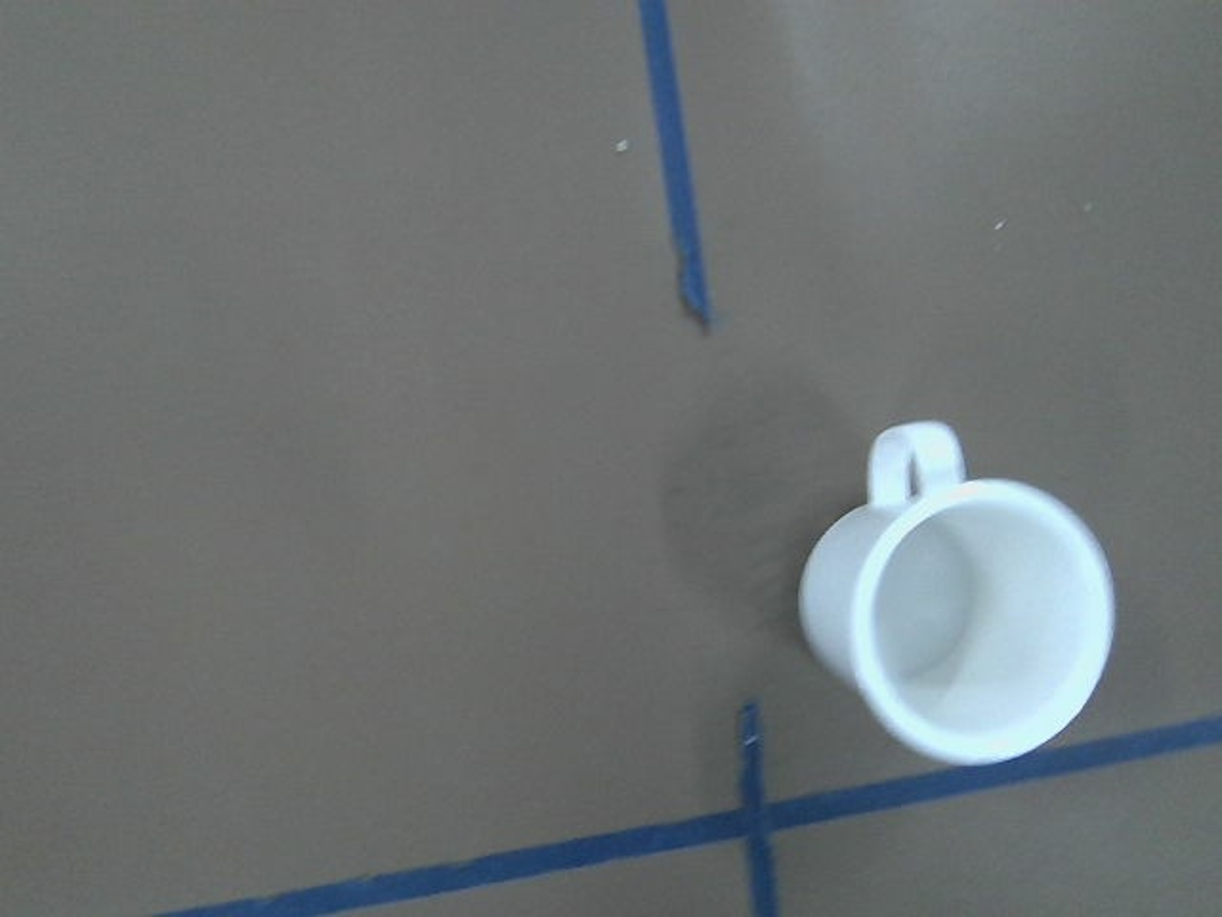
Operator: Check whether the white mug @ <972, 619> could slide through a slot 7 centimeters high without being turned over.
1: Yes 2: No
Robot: 1
